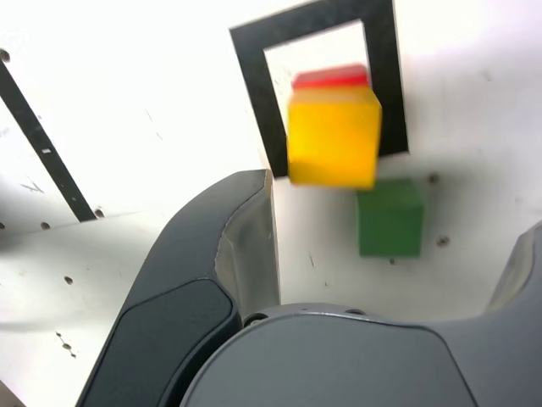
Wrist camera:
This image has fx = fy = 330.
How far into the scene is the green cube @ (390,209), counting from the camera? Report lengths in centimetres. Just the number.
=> 20.5
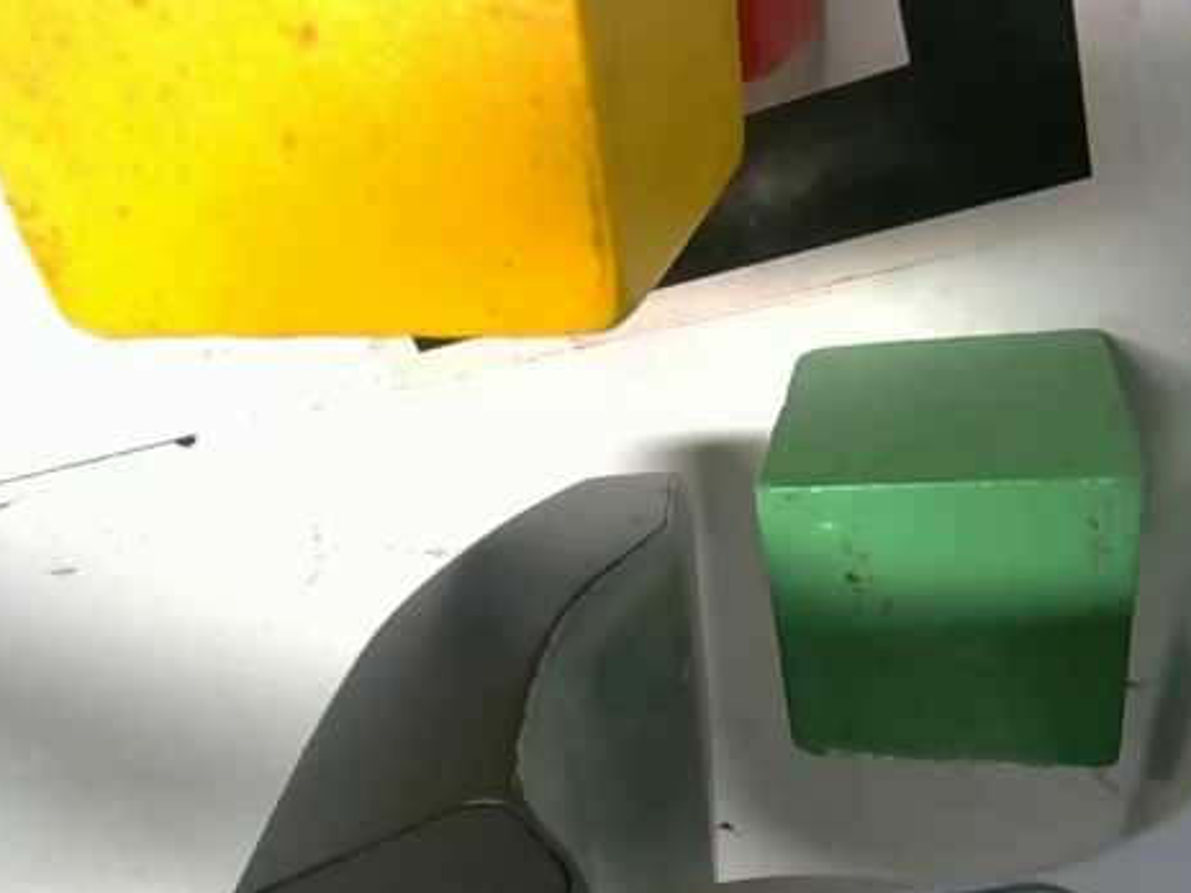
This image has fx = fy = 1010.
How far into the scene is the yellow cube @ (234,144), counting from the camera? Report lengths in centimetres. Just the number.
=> 5.7
